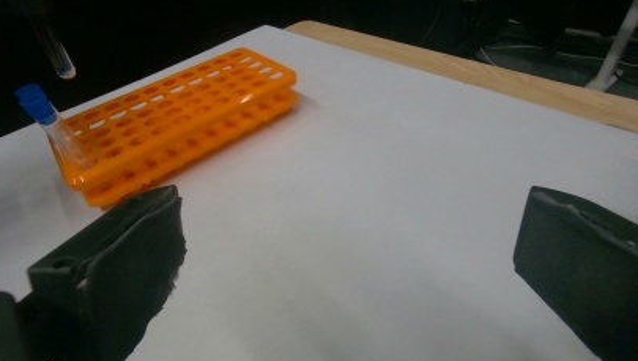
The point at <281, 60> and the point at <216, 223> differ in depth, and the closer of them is the point at <216, 223>.
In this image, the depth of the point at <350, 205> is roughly 28.9 cm.
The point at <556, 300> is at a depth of 7.6 cm.
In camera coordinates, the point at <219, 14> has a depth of 120.2 cm.
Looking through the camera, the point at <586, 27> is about 172.7 cm away.
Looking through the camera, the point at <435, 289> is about 22.7 cm away.
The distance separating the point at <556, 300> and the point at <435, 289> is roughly 16.0 cm.
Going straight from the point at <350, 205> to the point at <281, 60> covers 31.3 cm.
